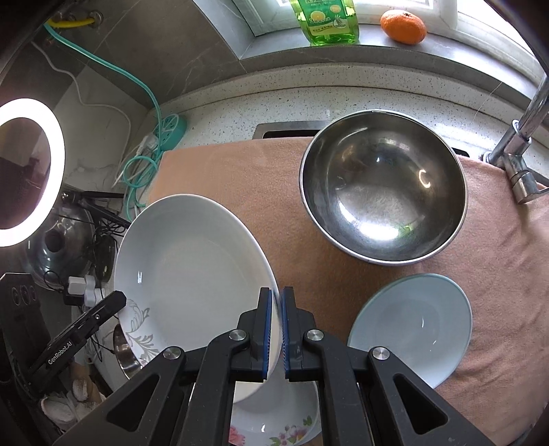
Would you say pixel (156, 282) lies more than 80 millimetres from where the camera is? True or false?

True.

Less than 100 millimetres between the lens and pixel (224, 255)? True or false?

False.

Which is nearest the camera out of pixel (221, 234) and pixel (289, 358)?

Pixel (289, 358).

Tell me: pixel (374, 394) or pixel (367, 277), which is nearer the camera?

Pixel (374, 394).

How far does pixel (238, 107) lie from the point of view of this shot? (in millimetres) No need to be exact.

Approximately 373 millimetres.

